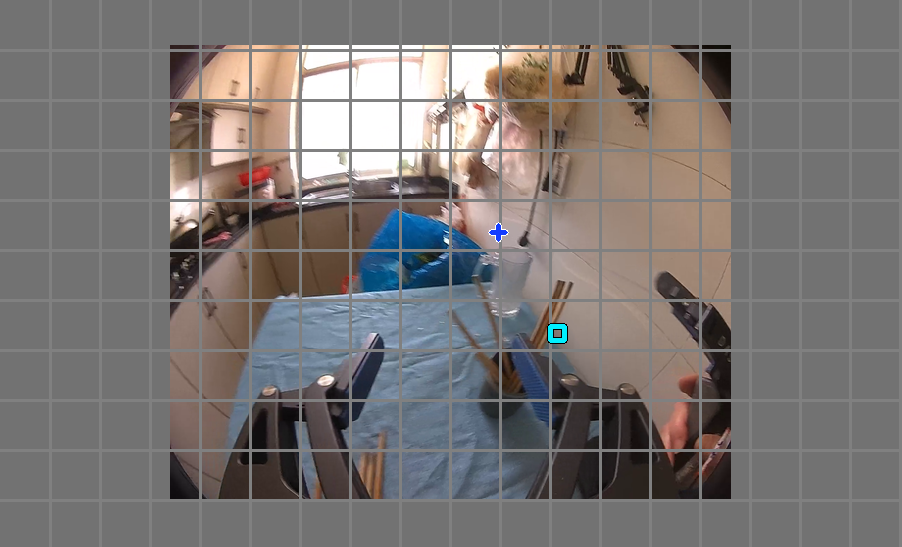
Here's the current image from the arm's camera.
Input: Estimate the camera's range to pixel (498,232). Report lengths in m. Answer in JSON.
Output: {"answer_m": 0.892}
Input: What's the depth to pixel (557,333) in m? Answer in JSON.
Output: {"answer_m": 0.575}
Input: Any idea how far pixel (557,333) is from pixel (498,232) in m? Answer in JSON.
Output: {"answer_m": 0.495}
